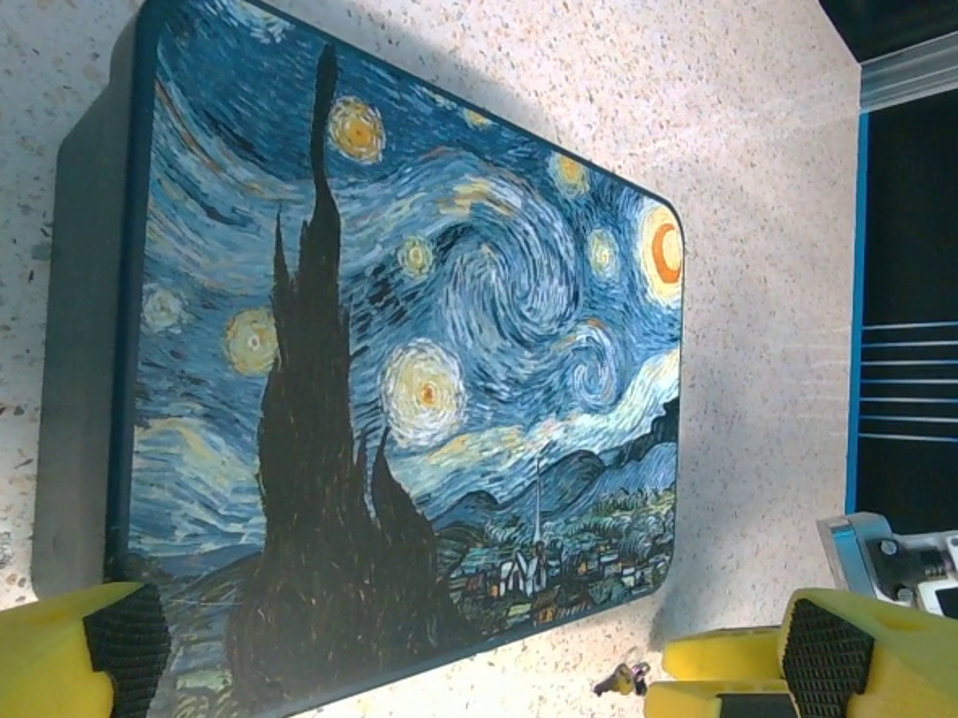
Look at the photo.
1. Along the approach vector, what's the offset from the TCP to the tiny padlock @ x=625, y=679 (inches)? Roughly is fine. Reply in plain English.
Ignoring sideways offset, the tiny padlock @ x=625, y=679 is ahead of the fingertips along the gripper's pointing direction by 6 in.
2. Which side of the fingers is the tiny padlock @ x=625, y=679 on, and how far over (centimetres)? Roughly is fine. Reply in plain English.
The lateral move that lines the hand up with the tiny padlock @ x=625, y=679 is 8 cm right.
